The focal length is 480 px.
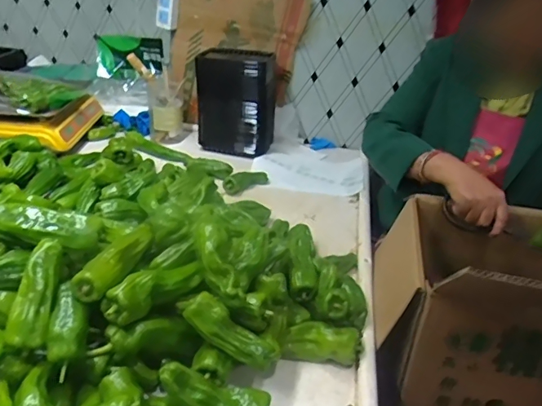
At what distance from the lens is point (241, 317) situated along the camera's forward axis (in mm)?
616

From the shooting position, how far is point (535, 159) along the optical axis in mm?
1087

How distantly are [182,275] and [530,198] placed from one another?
37.37 inches

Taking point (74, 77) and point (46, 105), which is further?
point (74, 77)

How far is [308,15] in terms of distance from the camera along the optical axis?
1314mm

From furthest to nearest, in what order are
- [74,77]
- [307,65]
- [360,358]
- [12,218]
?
[74,77]
[307,65]
[360,358]
[12,218]

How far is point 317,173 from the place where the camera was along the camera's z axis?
4.021 ft

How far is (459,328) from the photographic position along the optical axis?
25.33 inches

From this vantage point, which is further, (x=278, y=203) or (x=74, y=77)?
(x=74, y=77)

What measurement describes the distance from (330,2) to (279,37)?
0.173 meters

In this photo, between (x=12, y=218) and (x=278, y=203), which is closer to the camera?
(x=12, y=218)

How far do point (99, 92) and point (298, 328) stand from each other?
112.3 cm

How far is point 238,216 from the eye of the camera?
0.838 meters

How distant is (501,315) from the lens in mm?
619

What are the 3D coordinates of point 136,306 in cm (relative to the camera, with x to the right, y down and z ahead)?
(-15.9, 12.3, 56.2)

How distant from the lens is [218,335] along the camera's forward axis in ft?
1.896

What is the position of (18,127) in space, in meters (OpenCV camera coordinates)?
(-0.599, -0.179, 1.128)

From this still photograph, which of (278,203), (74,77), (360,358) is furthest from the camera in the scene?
(74,77)

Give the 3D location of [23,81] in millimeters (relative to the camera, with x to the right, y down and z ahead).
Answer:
(-622, -307, 1195)

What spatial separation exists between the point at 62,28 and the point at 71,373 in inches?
59.31

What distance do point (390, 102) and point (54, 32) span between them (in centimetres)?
131.1

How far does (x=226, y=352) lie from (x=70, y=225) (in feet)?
0.829

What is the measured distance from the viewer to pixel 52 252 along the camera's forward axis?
562 millimetres
